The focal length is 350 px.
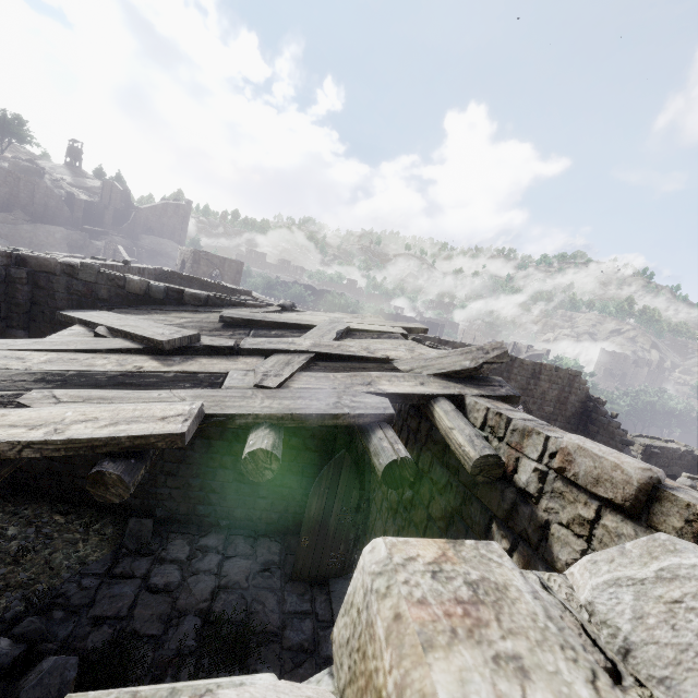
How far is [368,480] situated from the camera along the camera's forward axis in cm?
819

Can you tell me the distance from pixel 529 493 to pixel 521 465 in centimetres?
31

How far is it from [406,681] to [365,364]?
5599 millimetres

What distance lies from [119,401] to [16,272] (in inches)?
268

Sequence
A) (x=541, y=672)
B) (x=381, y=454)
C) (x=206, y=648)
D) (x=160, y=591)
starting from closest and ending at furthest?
(x=541, y=672) → (x=381, y=454) → (x=206, y=648) → (x=160, y=591)

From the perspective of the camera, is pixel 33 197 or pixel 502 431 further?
pixel 33 197

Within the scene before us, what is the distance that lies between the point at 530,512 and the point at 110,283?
10.2 m

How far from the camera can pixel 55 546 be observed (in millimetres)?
8484

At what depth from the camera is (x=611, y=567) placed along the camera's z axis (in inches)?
37.6

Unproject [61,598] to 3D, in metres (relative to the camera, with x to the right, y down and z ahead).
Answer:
(-6.16, 5.34, 7.48)

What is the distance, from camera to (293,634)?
26.5 ft

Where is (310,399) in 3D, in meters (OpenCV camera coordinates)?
(-0.51, 0.66, 4.56)

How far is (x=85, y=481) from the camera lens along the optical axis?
9.72m

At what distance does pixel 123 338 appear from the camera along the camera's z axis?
6.23 meters

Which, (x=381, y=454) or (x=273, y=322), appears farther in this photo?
(x=273, y=322)

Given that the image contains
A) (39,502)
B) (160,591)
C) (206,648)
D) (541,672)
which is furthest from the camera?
(39,502)

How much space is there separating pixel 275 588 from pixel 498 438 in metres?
7.90

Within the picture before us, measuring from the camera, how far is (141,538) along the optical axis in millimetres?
9516

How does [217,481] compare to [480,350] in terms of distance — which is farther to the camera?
[217,481]

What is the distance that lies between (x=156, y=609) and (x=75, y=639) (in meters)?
1.42

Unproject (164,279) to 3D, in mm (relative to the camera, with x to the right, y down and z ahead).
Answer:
(-9385, -3516, 17719)

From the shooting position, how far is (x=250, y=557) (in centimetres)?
988

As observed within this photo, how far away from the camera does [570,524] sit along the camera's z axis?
3283mm
